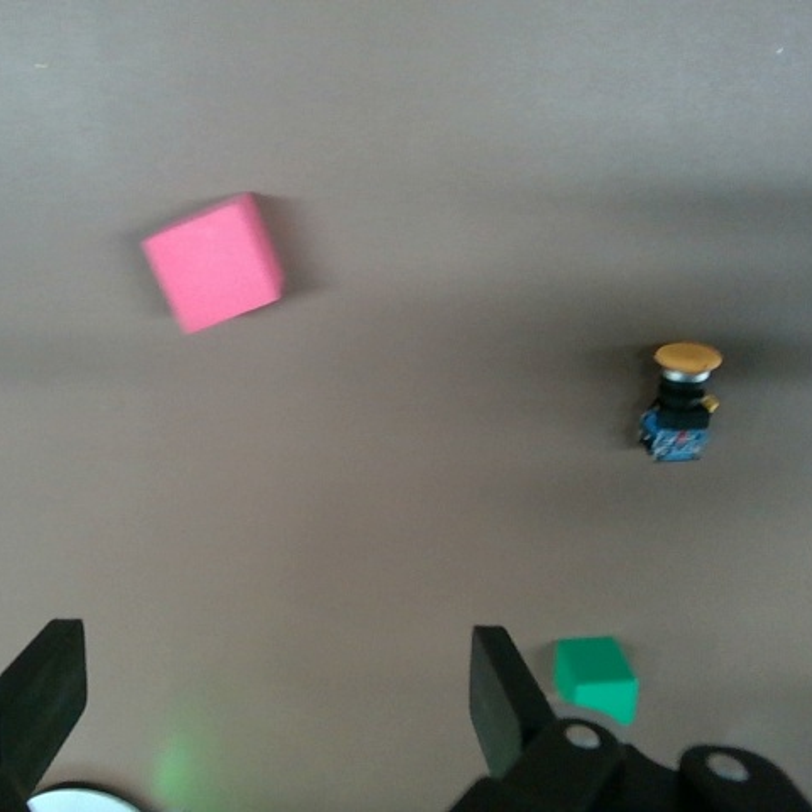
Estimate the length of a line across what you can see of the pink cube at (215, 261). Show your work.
Actual span ≈ 6.0 cm
Edges: (195, 215), (238, 315)
Span in the image = √((238 − 195)² + (315 − 215)²) = 109 px
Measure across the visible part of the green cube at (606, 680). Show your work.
Actual span ≈ 6.4 cm
Edges: (555, 680), (636, 680)
Span in the image = 636 − 555 = 81 px
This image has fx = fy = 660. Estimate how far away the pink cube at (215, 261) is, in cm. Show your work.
Distance = focal length × actual span / span in the image = 660 × 6.0 / 109 = 36.3 cm
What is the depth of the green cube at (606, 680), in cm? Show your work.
Distance = focal length × actual span / span in the image = 660 × 6.4 / 81 = 52.1 cm
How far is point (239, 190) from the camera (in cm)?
41.5
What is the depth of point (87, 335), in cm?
45.5
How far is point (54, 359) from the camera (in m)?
0.463
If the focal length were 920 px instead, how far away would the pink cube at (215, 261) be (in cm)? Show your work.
Distance = focal length × actual span / span in the image = 920 × 6.0 / 109 = 50.6 cm
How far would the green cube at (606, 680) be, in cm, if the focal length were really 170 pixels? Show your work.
Distance = focal length × actual span / span in the image = 170 × 6.4 / 81 = 13.4 cm
